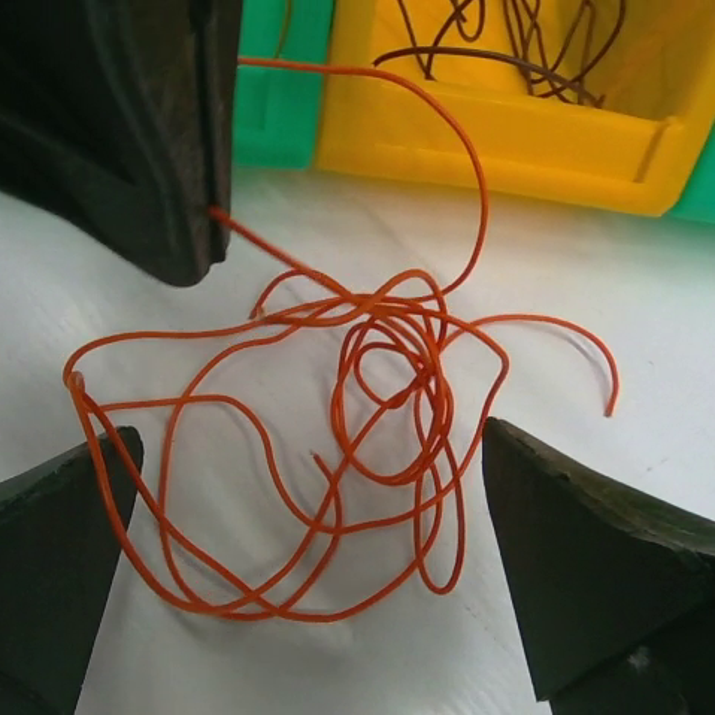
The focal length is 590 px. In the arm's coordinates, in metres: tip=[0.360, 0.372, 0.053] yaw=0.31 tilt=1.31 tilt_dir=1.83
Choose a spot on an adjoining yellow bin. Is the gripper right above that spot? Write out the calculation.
Adjoining yellow bin: pixel (623, 155)
Going straight down, the gripper lands at: (297, 462)
Gap right in the picture ≈ 0.096 m
Gap up in the picture ≈ 0.089 m
Picture right, in the arm's axes = (cos(yaw), sin(yaw)) = (cos(0.31), sin(0.31)) = (0.952, 0.305)
Picture up, in the arm's axes = (-sin(yaw), cos(yaw)) = (-0.305, 0.952)
Move = gap right × picture right + gap up × picture up = 0.096 × (0.952, 0.305) + 0.089 × (-0.305, 0.952) = (0.064, 0.114) m
Goal = tip + move = (0.360, 0.372) + (0.064, 0.114) = (0.424, 0.486) m
Distance to move = √(0.064² + 0.114²) = 0.131 m
Lined up (within 0.02 m)? 0.131 ≥ 0.02, so no
